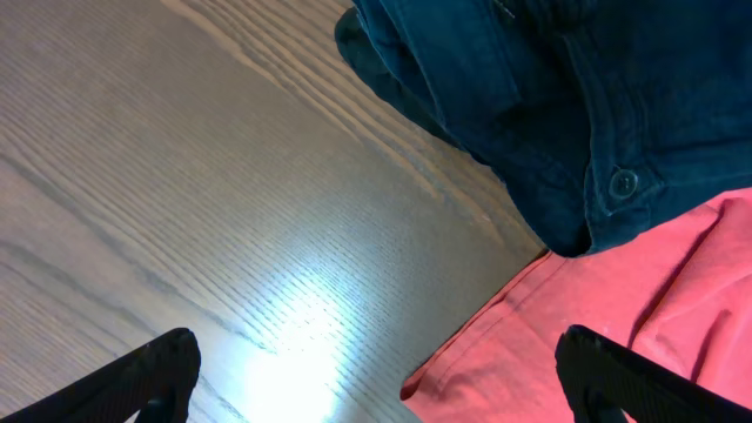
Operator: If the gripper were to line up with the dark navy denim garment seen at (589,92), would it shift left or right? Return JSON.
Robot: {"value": "right"}
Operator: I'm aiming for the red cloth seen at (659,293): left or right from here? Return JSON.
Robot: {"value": "right"}
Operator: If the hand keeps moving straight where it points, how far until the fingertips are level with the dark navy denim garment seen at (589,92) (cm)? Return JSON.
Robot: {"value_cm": 11.4}
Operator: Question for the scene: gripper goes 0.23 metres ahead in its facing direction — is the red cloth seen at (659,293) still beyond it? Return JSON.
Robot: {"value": false}
